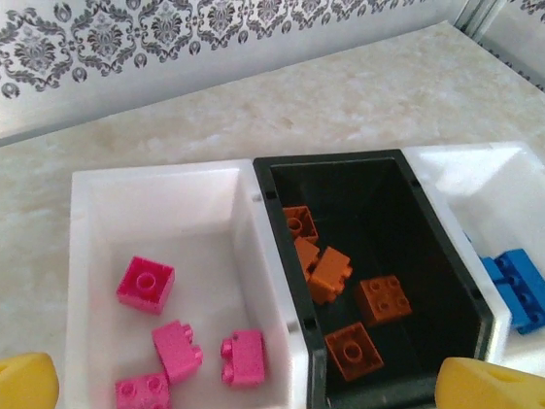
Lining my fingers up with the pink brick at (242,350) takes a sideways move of 2 millimeters left.
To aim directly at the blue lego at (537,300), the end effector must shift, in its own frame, down.
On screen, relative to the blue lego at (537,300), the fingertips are lower.
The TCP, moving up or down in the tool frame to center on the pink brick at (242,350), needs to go 101 millimeters down.
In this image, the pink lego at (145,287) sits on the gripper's left.
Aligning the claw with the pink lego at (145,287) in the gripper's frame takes 72 millimeters left and 80 millimeters down.
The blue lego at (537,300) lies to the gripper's right.
